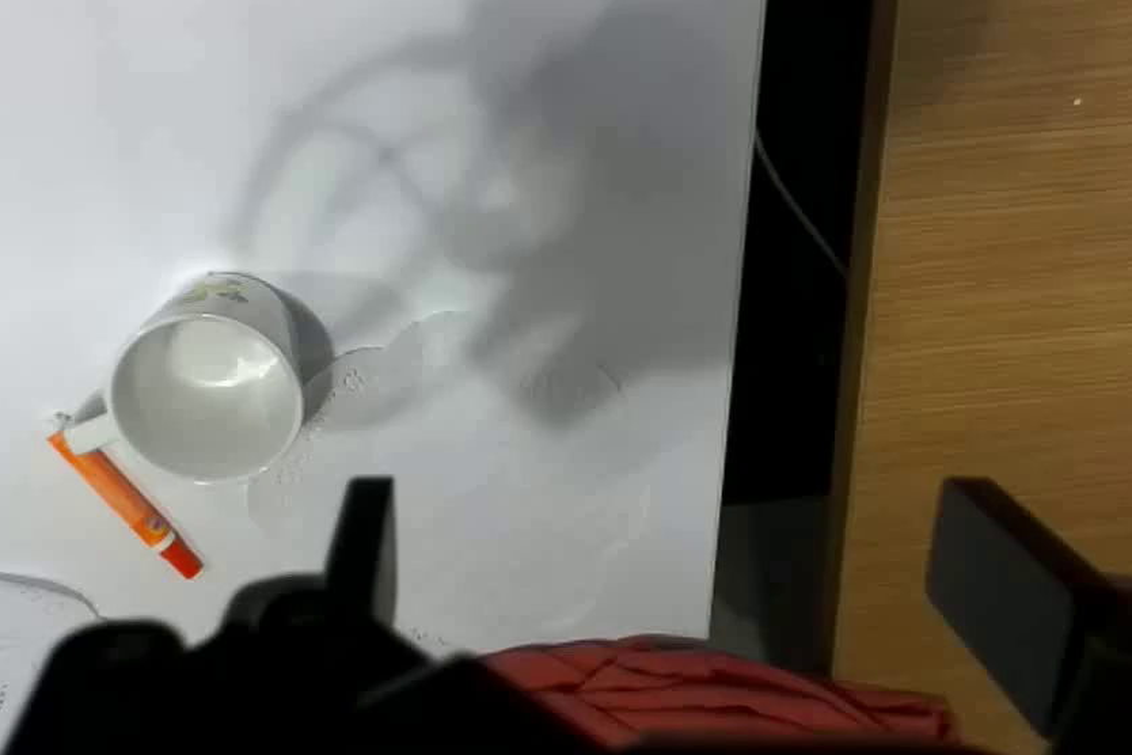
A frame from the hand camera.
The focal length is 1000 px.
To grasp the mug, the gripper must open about 10.4 cm.
